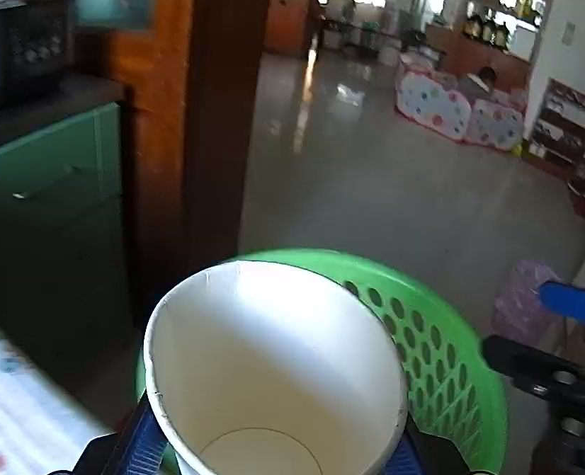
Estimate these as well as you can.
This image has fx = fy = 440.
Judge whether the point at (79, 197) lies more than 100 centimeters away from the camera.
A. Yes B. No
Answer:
B
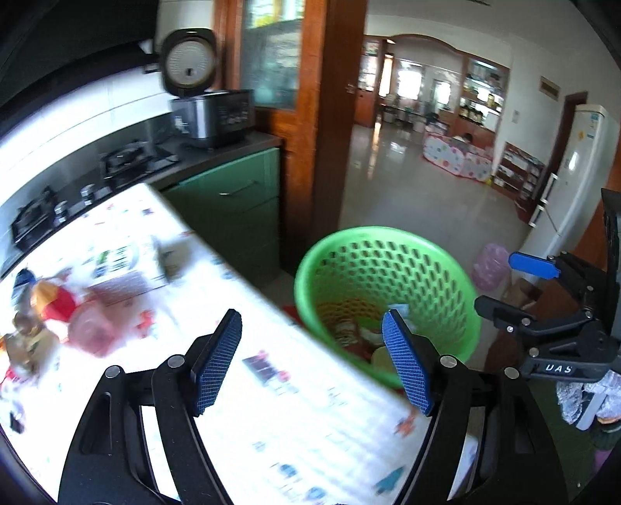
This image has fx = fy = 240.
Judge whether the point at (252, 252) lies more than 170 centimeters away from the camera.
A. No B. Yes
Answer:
A
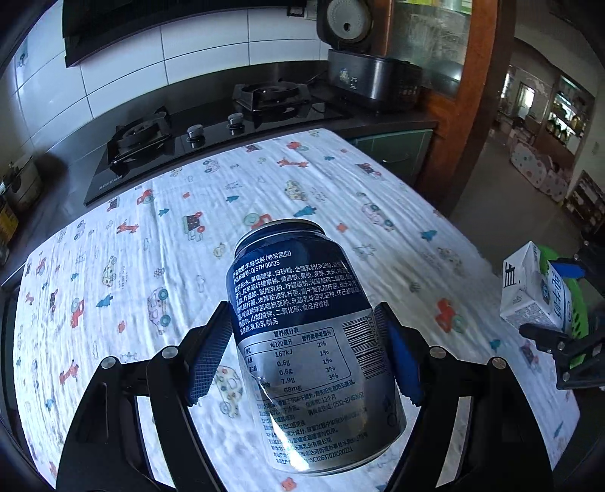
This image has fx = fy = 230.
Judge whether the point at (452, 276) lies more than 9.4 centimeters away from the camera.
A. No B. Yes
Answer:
B
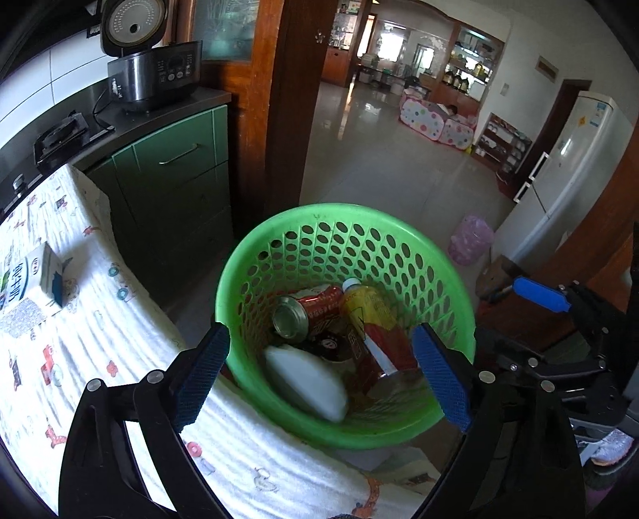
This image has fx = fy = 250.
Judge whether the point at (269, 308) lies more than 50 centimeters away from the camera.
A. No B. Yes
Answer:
A
